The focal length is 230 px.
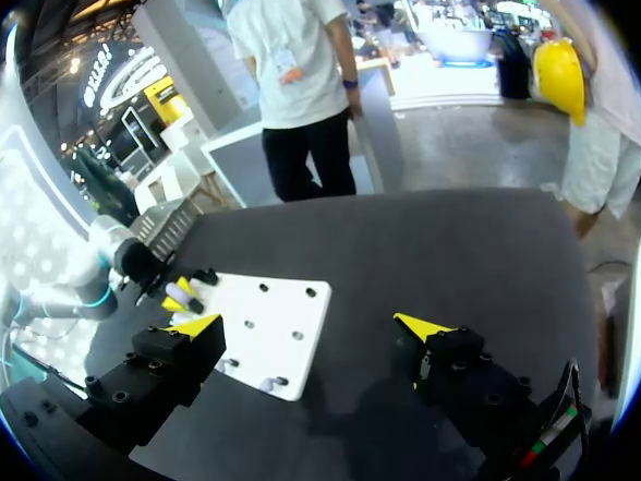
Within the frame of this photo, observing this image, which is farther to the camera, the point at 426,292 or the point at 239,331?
the point at 239,331

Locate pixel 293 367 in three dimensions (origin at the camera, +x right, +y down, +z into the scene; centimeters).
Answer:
(-3.1, 14.8, 24.0)

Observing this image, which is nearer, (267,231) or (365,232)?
(365,232)

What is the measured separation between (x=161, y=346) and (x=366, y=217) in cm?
33.7

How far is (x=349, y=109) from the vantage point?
2.724 ft

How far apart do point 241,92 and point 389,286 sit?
3341 mm

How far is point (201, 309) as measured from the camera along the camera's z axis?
34.2 centimetres

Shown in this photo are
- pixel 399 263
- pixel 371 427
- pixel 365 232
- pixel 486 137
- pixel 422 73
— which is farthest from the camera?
pixel 422 73

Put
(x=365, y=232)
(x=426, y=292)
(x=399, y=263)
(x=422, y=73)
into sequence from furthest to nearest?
(x=422, y=73) → (x=365, y=232) → (x=399, y=263) → (x=426, y=292)

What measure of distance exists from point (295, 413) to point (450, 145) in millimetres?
1914

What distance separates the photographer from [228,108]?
2739mm

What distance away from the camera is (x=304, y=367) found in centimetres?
23.6

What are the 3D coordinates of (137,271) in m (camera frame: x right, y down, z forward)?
(-0.333, 0.057, 0.323)

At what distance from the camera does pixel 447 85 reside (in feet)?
6.58

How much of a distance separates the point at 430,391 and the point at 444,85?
3114 millimetres

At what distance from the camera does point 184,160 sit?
174.2 cm

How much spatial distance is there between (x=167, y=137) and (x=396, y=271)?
16.325ft

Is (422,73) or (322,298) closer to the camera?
(322,298)

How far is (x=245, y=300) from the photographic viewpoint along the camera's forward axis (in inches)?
13.22

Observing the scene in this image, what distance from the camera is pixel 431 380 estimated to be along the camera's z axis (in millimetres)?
66

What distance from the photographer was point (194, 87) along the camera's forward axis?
7.595 feet

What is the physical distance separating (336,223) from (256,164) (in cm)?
159.0

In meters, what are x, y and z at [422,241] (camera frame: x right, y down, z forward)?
(0.137, 0.002, 0.291)
